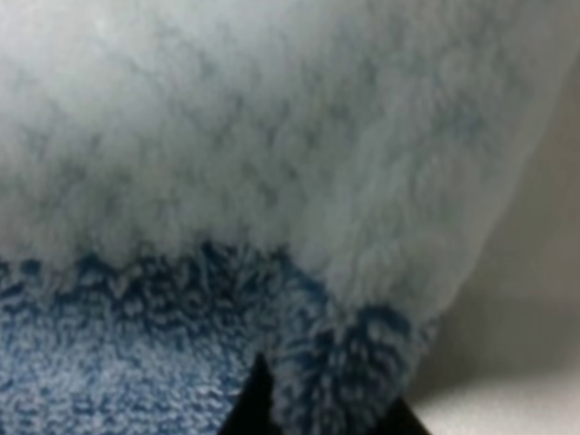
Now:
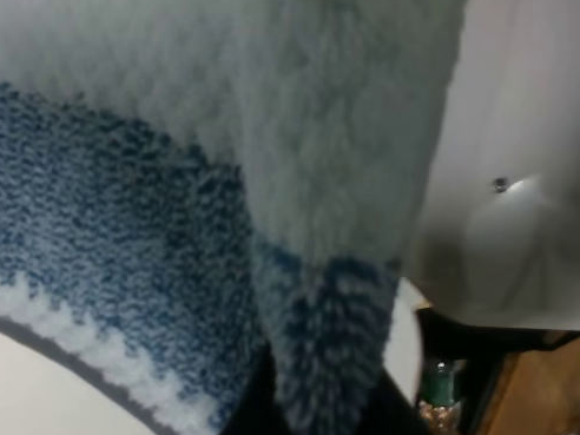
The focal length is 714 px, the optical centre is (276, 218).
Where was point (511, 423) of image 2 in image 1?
out of view
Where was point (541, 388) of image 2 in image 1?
out of view
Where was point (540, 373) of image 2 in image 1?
out of view
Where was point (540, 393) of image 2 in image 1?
out of view
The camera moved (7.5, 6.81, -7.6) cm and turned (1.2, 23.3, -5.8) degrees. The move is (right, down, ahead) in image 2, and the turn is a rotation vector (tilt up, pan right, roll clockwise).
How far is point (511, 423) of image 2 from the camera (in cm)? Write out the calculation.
In image 1: out of view, so can't triangulate
Estimated depth ≈ 120.1 cm
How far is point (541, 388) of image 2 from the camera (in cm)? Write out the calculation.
In image 1: out of view, so can't triangulate
Estimated depth ≈ 119.4 cm
